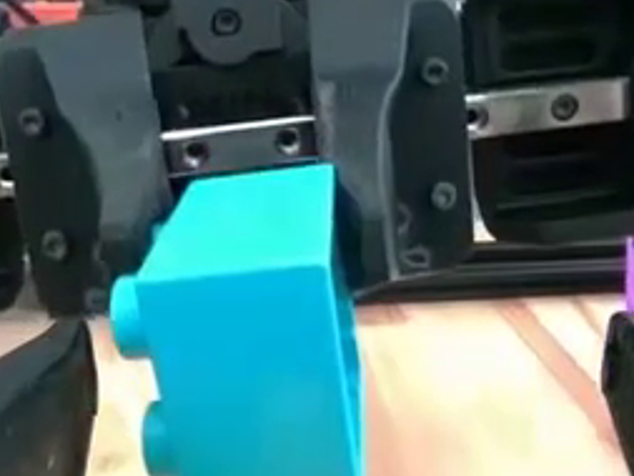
Q: Can you tell me which is farther away, point (286, 256) or point (399, 196)?
A: Point (399, 196) is farther.
Q: How far from the camera would you say point (261, 301) is? A rough figure will do.
A: It's about 8 cm away.
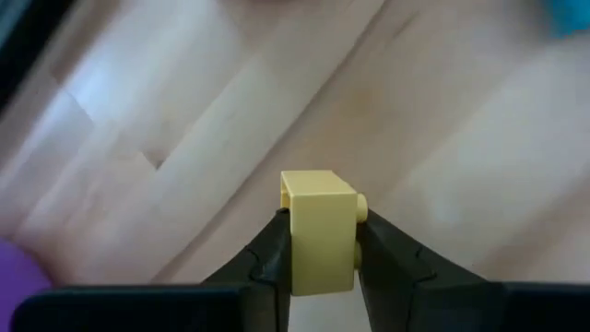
Q: Can you tell me which is farther away, point (573, 28) or point (302, 207)?
A: Point (573, 28) is farther.
Q: How far from the camera would you say point (46, 273) is? A rough figure will do.
A: It's about 17 cm away.
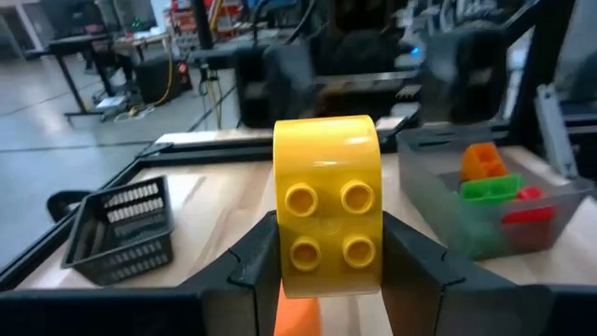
Q: Can you tell me which is farther away, point (577, 42) or point (200, 210)?
A: Point (577, 42) is farther.
Q: How far from the camera would you say point (42, 173) is? A rough figure will do.
A: It's about 272 cm away.
